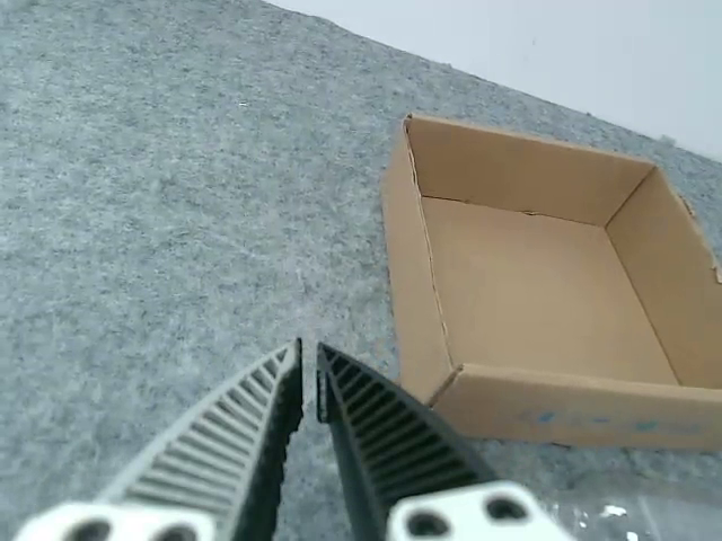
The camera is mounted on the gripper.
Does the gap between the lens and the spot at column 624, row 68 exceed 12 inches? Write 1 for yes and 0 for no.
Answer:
1
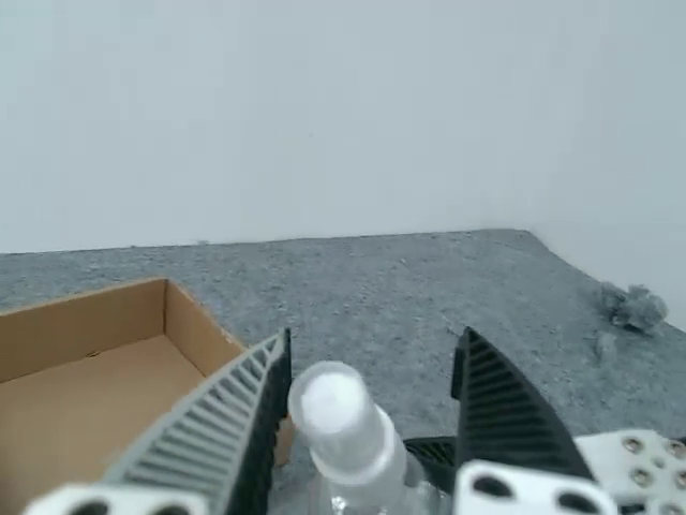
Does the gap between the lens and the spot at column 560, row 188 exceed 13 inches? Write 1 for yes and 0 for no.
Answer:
1
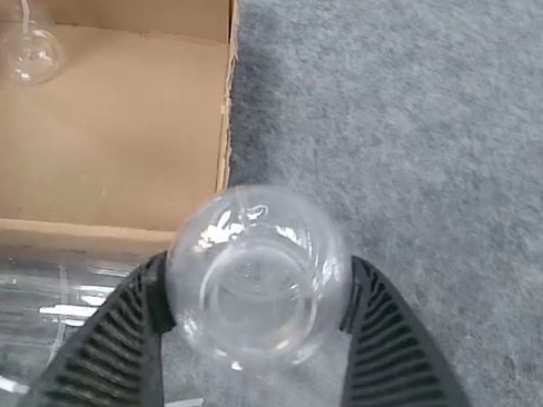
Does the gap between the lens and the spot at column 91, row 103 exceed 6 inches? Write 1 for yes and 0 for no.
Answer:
1
